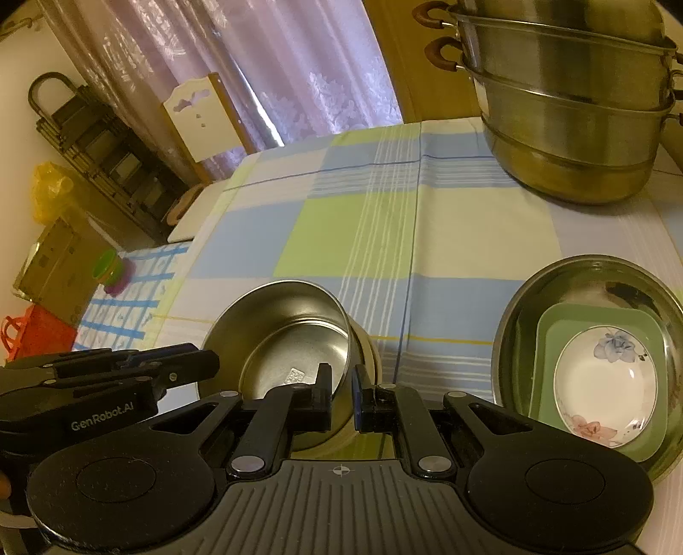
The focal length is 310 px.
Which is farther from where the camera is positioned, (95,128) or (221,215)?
(95,128)

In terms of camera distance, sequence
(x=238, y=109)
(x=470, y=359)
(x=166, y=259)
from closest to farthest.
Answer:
(x=470, y=359) → (x=166, y=259) → (x=238, y=109)

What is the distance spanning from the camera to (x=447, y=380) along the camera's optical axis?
0.855 ft

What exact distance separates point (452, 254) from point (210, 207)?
4.091 feet

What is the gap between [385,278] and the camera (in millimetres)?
347

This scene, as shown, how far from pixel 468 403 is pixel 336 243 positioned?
0.34 m

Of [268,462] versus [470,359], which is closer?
[268,462]

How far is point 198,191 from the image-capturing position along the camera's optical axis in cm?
188.9

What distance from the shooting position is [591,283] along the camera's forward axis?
226 mm

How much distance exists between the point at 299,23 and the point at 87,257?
1.47 meters

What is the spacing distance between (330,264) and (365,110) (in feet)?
4.24

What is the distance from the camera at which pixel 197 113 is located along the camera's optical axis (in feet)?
3.83

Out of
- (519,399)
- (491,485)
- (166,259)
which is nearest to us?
(491,485)

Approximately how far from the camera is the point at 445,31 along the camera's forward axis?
0.34 m

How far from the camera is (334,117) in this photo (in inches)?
54.52

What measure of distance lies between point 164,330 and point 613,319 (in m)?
0.56

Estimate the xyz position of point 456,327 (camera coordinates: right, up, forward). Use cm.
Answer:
(11.0, -3.0, 28.5)

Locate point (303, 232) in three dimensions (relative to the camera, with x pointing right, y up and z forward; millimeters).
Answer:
(-49, 87, 439)

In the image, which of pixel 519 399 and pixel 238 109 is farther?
pixel 238 109

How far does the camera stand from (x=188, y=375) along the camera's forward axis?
6.85 inches

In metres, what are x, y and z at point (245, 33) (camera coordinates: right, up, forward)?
(-0.426, 1.197, 1.044)

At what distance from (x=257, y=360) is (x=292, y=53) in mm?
1467

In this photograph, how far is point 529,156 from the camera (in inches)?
11.39
